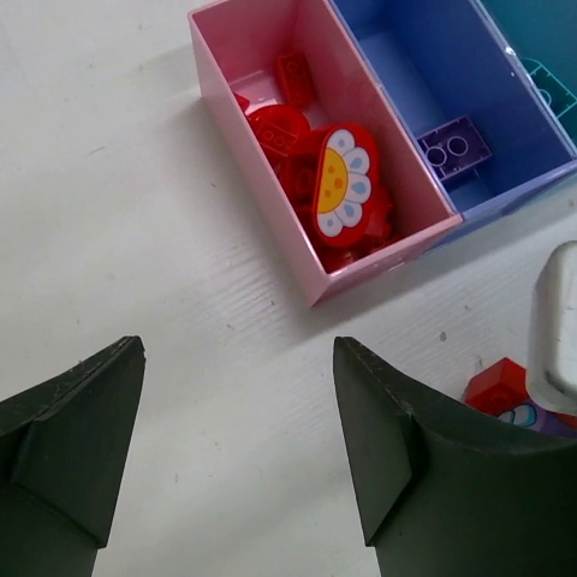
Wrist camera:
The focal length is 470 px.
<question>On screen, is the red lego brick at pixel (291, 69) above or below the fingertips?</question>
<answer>above</answer>
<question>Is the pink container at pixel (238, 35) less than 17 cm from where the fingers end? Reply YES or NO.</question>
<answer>NO</answer>
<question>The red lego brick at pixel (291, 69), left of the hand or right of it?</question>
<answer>right</answer>
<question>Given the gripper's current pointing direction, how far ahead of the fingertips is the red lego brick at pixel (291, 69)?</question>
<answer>around 224 mm</answer>
